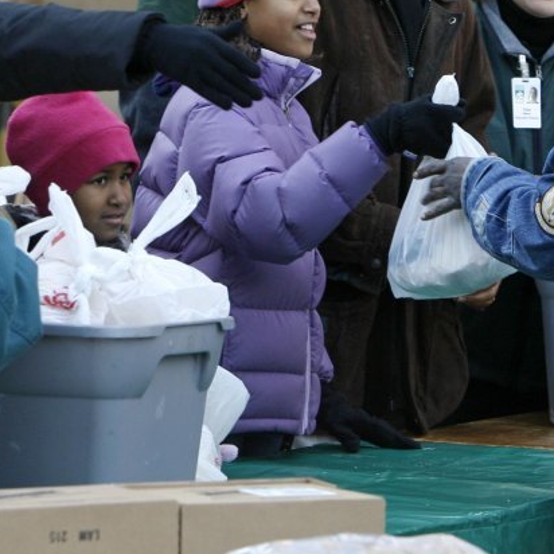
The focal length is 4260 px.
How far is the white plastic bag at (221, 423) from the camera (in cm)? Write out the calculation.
Endpoints: (229, 371), (207, 481)
Real span ~ 24.6 cm
Span in pixels = sqrt((229 - 207)**2 + (481 - 371)**2) = 112 px
Distance = focal length * real span / span in pixels = 4260 * 24.6 / 112 = 935.7 cm
